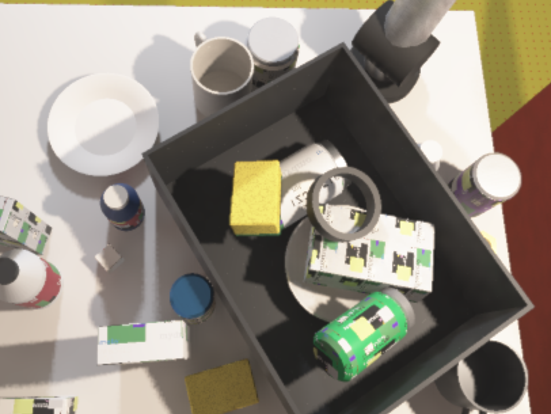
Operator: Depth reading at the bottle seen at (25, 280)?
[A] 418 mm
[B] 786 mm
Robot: [B] 786 mm
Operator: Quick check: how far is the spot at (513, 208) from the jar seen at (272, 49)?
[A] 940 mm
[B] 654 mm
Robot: [A] 940 mm
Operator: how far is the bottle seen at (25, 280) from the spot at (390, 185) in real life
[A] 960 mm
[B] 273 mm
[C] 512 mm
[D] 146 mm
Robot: [C] 512 mm
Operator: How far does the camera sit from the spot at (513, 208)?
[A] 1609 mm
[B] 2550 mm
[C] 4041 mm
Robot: [A] 1609 mm
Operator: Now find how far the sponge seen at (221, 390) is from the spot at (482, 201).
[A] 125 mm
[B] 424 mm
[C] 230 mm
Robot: [B] 424 mm
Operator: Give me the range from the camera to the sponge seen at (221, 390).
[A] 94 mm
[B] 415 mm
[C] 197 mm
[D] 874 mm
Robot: [D] 874 mm
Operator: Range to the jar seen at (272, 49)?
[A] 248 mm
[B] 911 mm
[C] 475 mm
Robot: [B] 911 mm
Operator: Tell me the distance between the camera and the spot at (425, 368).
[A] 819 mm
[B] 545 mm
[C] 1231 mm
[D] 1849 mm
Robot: [A] 819 mm
